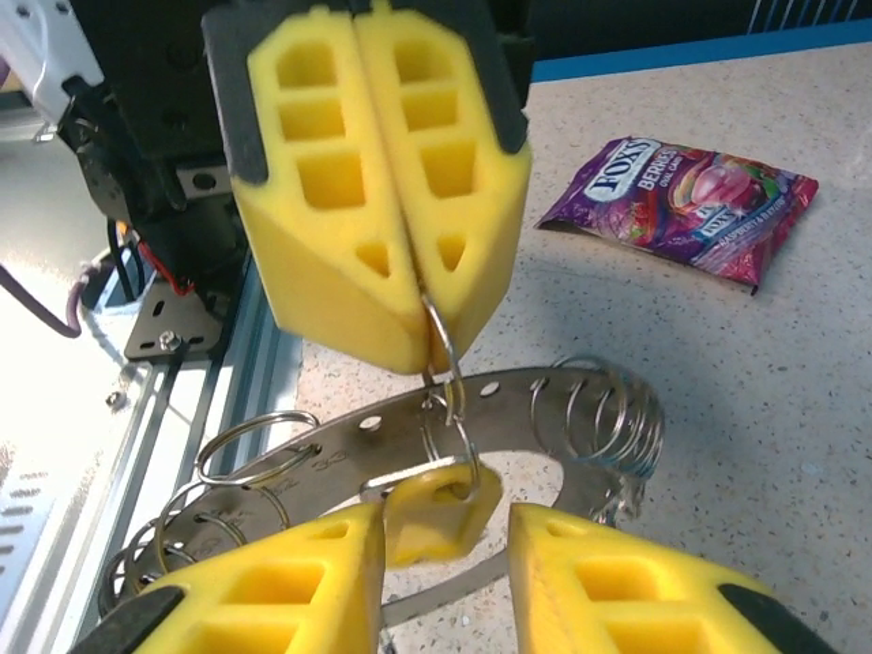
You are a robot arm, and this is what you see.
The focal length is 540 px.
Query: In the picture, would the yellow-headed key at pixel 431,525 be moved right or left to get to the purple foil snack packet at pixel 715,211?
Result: right
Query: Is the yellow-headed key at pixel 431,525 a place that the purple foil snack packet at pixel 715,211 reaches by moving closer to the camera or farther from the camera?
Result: closer
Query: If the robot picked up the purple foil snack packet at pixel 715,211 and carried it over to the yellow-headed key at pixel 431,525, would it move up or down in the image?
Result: down
